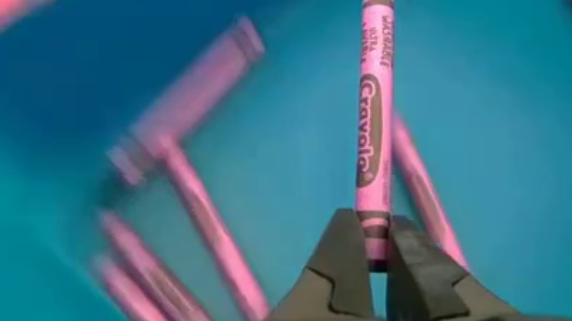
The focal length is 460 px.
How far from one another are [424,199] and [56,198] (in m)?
0.126

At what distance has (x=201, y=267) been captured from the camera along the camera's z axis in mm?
156

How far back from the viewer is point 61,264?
151 mm

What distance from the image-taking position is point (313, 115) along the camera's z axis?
181 mm

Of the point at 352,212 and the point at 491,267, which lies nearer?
the point at 352,212

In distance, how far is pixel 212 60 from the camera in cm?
18.3

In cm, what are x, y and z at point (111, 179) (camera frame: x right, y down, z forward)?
(-6.1, 0.7, 17.0)

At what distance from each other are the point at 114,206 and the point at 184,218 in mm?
25

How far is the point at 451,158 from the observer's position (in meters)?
0.171

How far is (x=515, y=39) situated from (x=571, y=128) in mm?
47

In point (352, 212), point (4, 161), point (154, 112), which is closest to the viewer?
point (352, 212)

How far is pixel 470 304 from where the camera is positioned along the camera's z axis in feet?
0.204

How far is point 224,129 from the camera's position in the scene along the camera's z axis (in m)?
0.179

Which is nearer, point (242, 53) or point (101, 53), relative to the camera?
point (101, 53)

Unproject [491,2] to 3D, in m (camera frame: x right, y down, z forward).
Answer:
(0.095, -0.073, 0.204)

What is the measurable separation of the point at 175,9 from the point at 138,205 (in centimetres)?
6.9

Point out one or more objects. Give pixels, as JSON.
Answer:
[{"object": "purple crayon", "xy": [374, 81]}]

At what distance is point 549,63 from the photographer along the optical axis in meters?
0.188
